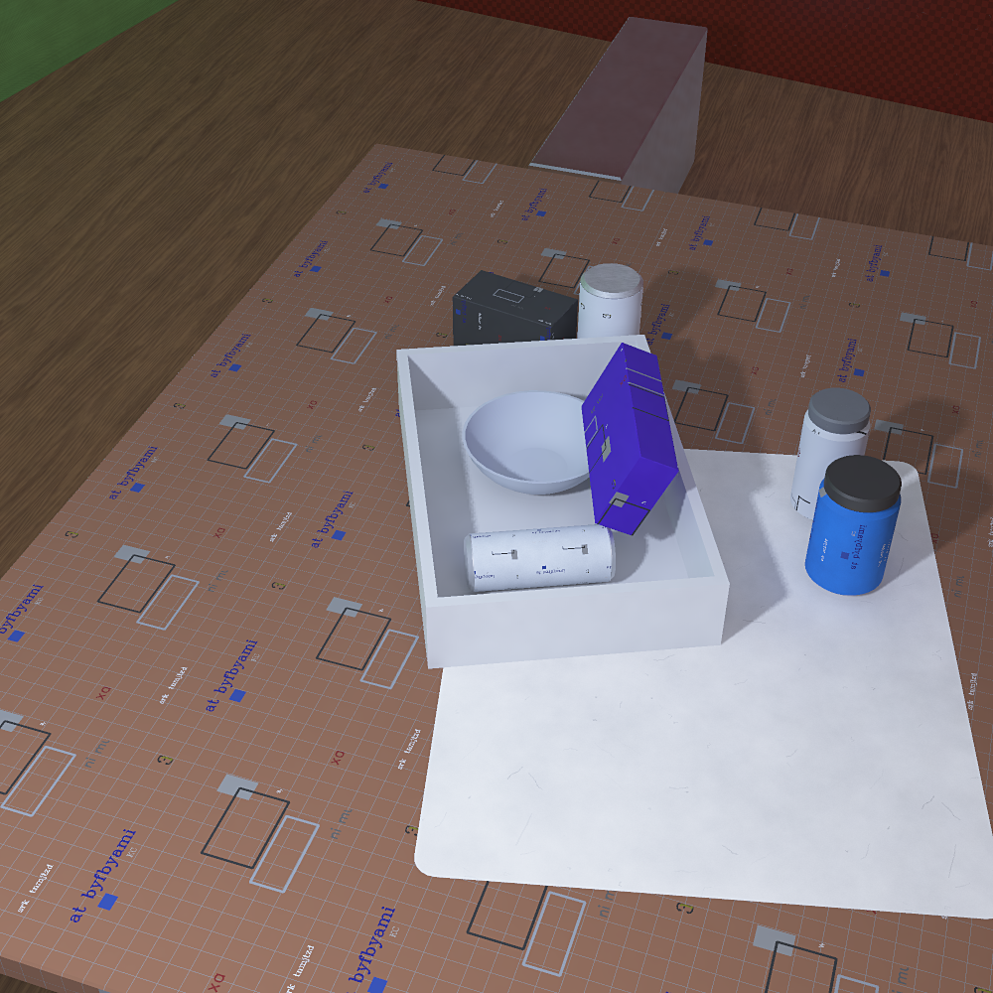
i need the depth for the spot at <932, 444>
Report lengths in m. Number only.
1.54
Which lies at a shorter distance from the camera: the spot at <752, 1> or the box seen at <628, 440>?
box seen at <628, 440>
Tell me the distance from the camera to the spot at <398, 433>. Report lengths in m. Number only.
1.54
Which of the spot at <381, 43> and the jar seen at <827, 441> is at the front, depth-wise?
jar seen at <827, 441>
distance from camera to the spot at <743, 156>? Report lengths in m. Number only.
3.40
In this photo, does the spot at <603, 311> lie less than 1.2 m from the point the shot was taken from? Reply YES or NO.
NO.
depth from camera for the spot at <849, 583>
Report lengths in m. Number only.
1.35
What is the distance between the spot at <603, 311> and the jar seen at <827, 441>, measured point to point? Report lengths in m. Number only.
0.29
